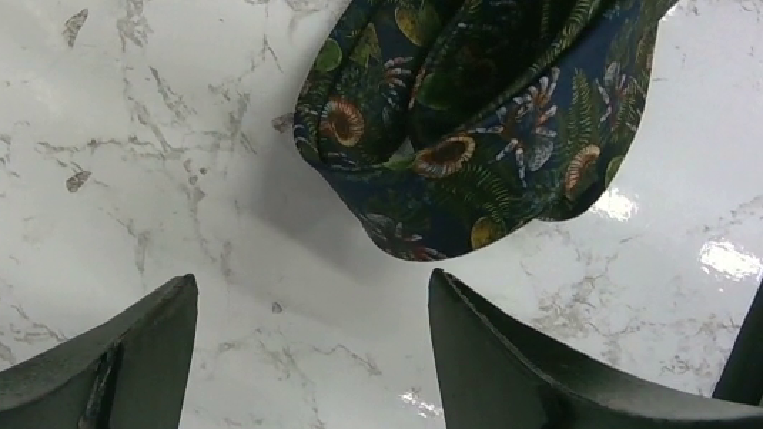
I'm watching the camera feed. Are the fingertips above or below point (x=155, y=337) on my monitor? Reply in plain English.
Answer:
The fingertips appear above point (x=155, y=337) in the picture.
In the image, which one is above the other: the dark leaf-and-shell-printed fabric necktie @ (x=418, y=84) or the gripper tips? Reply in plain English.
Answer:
In the image, the dark leaf-and-shell-printed fabric necktie @ (x=418, y=84) is above the gripper tips.
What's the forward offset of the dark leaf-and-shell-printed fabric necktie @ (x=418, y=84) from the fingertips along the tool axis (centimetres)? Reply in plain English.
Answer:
That'd be 9.1 cm.
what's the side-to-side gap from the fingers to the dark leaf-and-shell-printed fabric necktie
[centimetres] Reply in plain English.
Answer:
It comes to 3.9 cm right.
